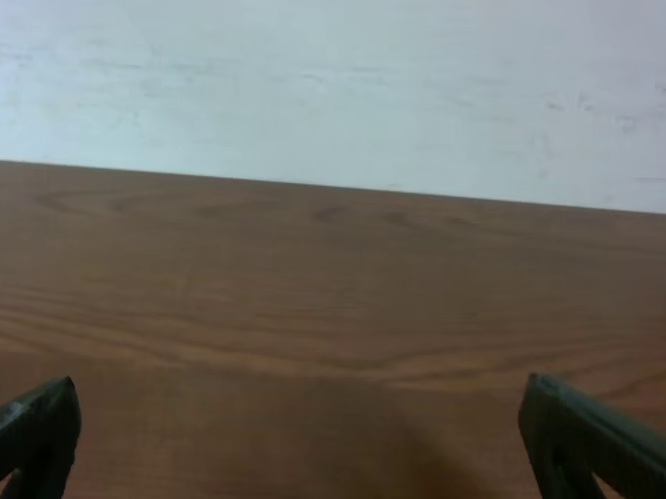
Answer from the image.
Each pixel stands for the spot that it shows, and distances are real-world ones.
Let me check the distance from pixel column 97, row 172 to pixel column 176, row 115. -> 13.4 centimeters
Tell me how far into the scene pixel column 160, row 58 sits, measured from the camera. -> 53.1 centimeters
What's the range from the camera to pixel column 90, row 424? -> 26.4 centimeters
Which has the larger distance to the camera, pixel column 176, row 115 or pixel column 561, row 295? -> pixel column 176, row 115
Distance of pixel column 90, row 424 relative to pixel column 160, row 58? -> 43.7 centimeters
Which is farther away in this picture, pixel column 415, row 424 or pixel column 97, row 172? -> pixel column 97, row 172
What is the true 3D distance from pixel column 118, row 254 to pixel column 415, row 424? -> 30.9 centimeters
